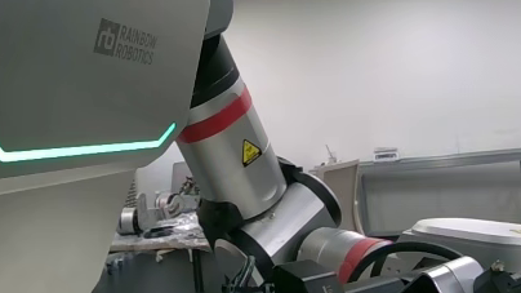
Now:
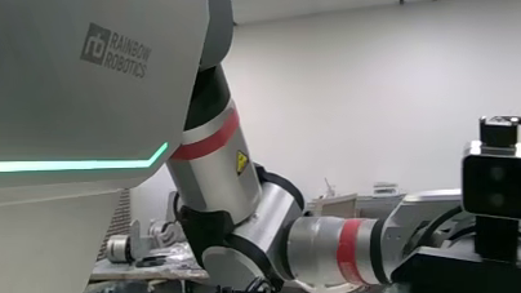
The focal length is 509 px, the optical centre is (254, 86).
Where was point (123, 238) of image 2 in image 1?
[130, 210]
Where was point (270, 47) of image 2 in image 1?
[267, 17]
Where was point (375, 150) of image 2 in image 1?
[375, 116]
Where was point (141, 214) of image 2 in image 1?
[146, 187]
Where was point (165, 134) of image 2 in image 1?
[173, 115]
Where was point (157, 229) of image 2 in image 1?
[163, 200]
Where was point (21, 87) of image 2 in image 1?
[42, 82]
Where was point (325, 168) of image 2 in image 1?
[326, 136]
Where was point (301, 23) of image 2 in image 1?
out of view
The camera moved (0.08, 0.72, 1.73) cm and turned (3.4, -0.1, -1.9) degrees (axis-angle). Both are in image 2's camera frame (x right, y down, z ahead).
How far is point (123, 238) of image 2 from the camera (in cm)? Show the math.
Match in image 1: (130, 210)
Lens distortion: small
Corrected for the turn = (130, 210) rotated by (-3.4, 0.1, 1.9) degrees = (124, 238)
Shift in x = 124 − 123 = 1 px, too small to triangulate
Estimated depth ≈ 287.7 cm
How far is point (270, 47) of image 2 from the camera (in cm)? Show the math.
Match in image 1: (267, 17)
Lens distortion: small
Corrected for the turn = (267, 17) rotated by (-3.4, 0.1, 1.9) degrees = (270, 48)
Shift in y = 48 − 47 = 1 px, too small to triangulate
Estimated depth ≈ 566.8 cm
